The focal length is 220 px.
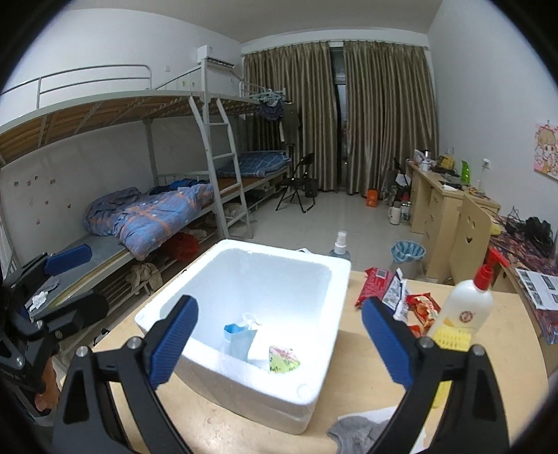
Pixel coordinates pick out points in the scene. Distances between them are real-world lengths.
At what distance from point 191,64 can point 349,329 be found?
348.6 cm

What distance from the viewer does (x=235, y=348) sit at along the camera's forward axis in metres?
0.23

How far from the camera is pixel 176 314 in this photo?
8.8 cm

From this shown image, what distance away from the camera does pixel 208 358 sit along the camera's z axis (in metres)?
0.13

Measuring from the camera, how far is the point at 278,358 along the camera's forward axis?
23.4 cm

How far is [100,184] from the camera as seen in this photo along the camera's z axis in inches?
60.76

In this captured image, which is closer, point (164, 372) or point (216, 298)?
point (164, 372)

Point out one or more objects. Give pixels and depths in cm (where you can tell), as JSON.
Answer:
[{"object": "yellow foam net", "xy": [450, 338]}, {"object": "green snack pouch", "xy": [283, 357], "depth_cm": 23.5}, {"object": "blue tissue pack", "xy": [241, 339], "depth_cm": 22.8}, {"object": "pump bottle", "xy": [464, 307]}, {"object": "desk", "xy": [502, 353]}]

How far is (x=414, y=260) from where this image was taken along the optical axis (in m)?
1.31

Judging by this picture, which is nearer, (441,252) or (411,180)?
(441,252)

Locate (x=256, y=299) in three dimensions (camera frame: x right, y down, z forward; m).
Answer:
(-0.033, 0.089, 0.299)

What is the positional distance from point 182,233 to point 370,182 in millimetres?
2831

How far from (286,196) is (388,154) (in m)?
1.80

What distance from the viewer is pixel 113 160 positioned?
1629 mm

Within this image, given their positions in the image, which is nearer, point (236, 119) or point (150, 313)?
point (150, 313)

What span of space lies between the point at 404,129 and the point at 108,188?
13.053ft

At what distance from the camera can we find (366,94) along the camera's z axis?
2541 millimetres

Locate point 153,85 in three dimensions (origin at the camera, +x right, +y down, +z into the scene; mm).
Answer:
(-1530, -1855, 1774)
